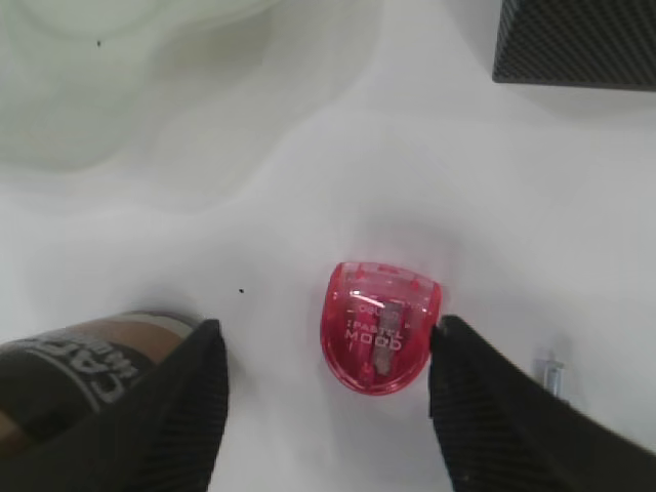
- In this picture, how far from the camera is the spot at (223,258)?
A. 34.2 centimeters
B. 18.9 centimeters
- B
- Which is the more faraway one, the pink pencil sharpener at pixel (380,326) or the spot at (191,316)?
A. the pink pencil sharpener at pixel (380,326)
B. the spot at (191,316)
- B
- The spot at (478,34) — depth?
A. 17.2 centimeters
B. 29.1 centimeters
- A
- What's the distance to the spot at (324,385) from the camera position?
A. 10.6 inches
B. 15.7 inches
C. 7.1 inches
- C
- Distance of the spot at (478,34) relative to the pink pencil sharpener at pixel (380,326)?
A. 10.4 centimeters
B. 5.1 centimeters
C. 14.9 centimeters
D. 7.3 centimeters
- A
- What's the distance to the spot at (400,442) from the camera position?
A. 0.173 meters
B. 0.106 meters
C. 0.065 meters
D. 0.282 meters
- A
